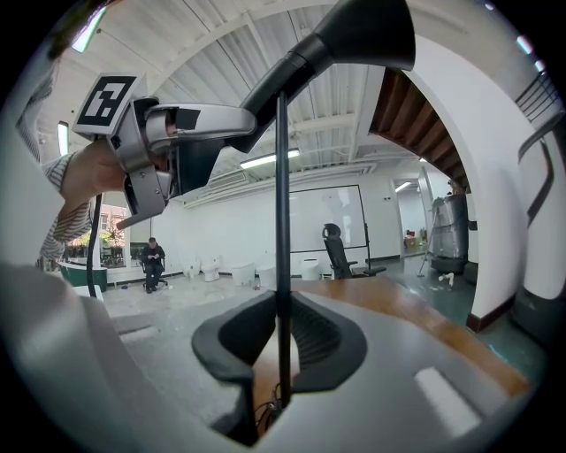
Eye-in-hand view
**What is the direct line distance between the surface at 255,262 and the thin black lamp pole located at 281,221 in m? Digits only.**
3.78

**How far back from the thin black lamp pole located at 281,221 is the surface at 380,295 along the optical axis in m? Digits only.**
0.35

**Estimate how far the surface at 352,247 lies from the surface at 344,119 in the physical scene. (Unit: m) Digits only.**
2.04

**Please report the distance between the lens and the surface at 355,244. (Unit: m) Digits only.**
1.75

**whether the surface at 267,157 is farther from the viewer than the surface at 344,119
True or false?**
true

